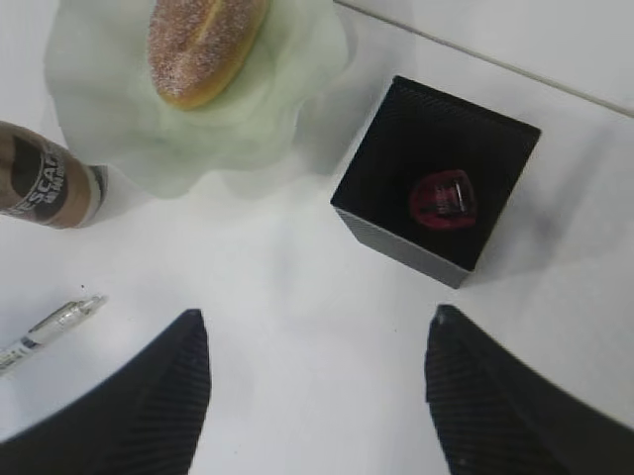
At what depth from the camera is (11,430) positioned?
1.172 feet

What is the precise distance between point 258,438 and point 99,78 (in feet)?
0.92

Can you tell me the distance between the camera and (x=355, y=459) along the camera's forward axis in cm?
30.4

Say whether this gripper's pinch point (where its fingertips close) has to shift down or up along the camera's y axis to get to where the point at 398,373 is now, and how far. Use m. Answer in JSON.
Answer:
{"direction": "down", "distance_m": 0.073}

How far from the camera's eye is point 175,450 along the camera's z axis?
9.6cm

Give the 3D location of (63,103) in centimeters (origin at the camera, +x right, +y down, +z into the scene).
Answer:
(-17.7, -8.0, 34.0)

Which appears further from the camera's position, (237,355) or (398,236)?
(237,355)

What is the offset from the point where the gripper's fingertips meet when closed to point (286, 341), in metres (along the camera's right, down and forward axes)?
(-0.021, 0.058, 0.206)

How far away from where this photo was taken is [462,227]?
0.706ft

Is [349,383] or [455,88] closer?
[349,383]

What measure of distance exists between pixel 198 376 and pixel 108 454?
1.71 inches

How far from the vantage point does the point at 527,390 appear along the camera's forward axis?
0.08 metres

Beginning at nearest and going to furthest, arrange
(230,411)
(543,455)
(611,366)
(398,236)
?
(543,455) < (398,236) < (611,366) < (230,411)

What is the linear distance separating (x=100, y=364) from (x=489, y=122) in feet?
1.01

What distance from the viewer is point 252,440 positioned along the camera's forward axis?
319 millimetres

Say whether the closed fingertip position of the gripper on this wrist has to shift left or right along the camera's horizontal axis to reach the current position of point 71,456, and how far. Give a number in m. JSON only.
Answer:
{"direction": "left", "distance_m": 0.031}

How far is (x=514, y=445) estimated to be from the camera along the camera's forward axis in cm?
7.3

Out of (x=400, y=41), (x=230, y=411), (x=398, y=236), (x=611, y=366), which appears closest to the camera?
(x=398, y=236)

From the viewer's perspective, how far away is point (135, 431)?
0.08 m

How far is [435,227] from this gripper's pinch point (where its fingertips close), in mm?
113

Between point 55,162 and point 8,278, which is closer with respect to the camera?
point 55,162

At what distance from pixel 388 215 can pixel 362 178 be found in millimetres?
23

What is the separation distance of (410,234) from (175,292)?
0.661ft

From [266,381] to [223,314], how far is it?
0.06 metres

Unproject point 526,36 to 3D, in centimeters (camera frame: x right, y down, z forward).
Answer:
(14.3, -12.6, 33.7)

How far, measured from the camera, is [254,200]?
1.164 ft

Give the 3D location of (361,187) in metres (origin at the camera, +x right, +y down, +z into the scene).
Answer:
(0.020, -0.015, 0.232)
